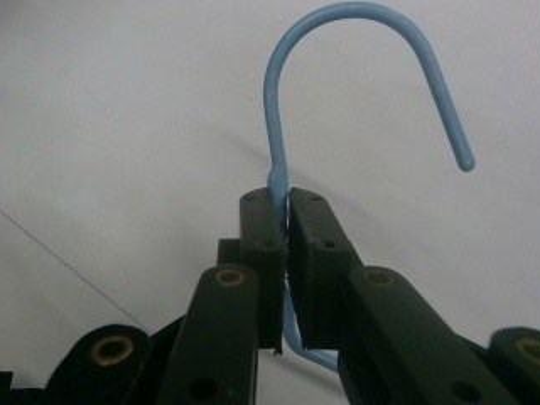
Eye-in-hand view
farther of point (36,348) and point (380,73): point (380,73)
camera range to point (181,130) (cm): 18.3
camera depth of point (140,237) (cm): 16.5
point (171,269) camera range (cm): 16.2
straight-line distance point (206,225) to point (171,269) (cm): 2.5
